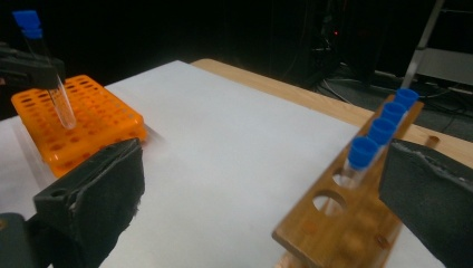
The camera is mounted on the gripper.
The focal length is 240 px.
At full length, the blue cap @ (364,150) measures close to 2 cm.
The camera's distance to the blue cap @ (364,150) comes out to 16 cm.
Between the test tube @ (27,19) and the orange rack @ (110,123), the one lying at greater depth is the orange rack.
